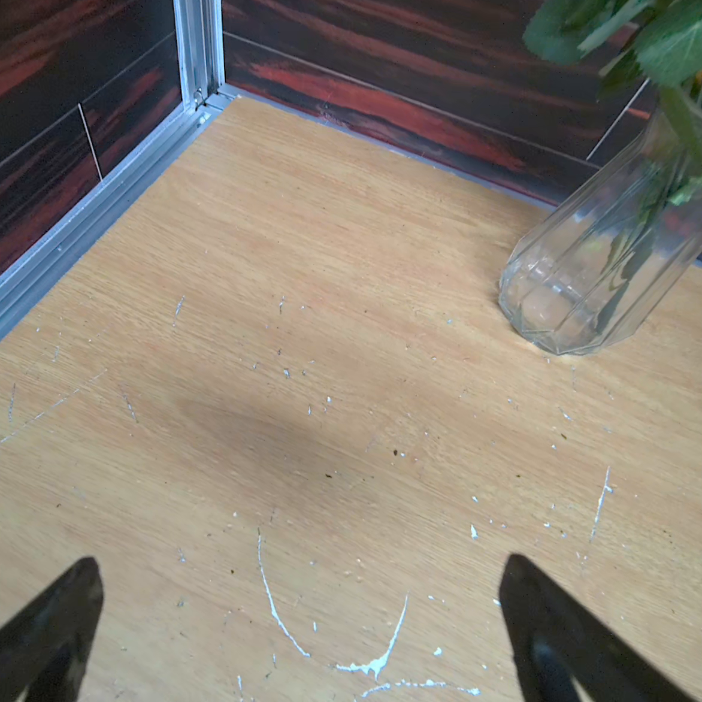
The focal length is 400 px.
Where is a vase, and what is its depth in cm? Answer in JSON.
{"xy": [592, 269], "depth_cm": 28.8}
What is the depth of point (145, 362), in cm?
30.0
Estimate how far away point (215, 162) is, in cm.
42.5
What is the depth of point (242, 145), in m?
0.446
